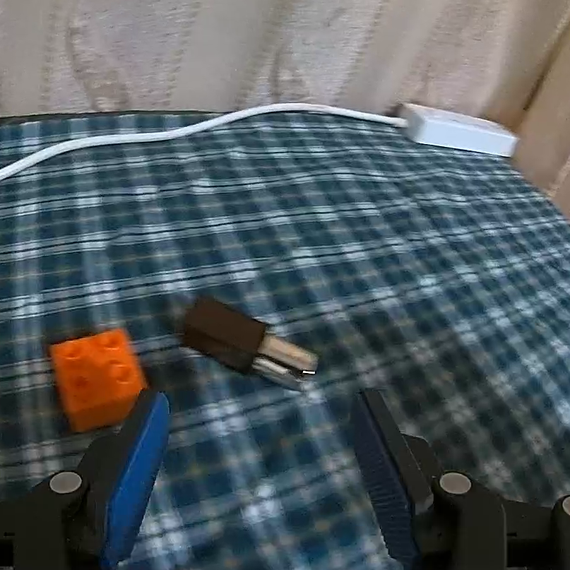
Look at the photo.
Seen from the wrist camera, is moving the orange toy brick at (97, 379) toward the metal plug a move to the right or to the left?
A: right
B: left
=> A
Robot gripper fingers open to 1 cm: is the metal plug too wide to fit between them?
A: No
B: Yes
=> B
